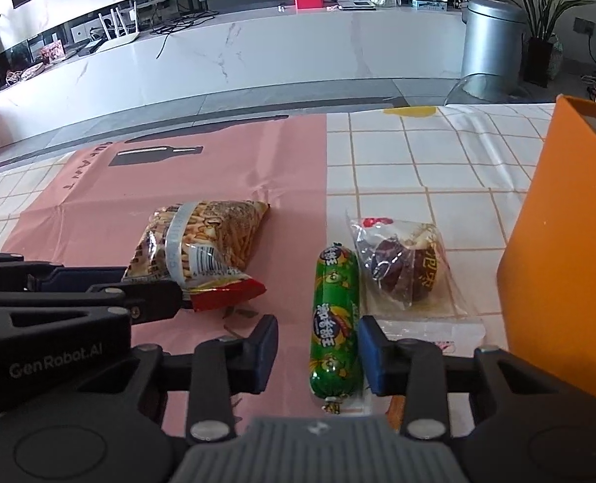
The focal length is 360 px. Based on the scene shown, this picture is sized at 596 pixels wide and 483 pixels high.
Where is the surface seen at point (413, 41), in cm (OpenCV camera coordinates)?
(47.9, -84.4, 133.9)

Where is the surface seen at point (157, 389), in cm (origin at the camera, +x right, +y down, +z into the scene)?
(-3.3, 3.5, 7.7)

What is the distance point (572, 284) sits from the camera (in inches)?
4.42

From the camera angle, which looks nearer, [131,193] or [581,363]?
[581,363]

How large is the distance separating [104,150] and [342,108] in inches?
41.93

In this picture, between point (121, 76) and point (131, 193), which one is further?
point (121, 76)

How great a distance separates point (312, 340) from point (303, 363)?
1.7cm

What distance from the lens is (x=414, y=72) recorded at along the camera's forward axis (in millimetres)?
1438

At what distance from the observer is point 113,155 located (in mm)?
348

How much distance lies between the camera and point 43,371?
0.068 metres

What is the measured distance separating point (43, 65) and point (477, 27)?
80.49 inches

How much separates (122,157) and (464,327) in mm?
341

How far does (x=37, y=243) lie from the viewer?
26.7cm

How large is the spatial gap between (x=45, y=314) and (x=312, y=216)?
19.0 centimetres

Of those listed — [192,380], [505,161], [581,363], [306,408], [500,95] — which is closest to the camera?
[192,380]

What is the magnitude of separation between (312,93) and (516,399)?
1469 mm

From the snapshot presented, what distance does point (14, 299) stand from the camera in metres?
0.089

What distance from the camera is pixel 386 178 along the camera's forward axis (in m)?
0.274

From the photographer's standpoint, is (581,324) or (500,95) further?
(500,95)

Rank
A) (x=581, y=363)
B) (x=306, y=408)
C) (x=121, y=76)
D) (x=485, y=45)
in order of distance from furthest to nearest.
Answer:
(x=121, y=76) > (x=485, y=45) > (x=306, y=408) > (x=581, y=363)

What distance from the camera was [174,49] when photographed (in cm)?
133.9

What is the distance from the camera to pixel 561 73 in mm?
1524

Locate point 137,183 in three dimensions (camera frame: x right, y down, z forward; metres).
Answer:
(-0.143, -0.051, 0.305)
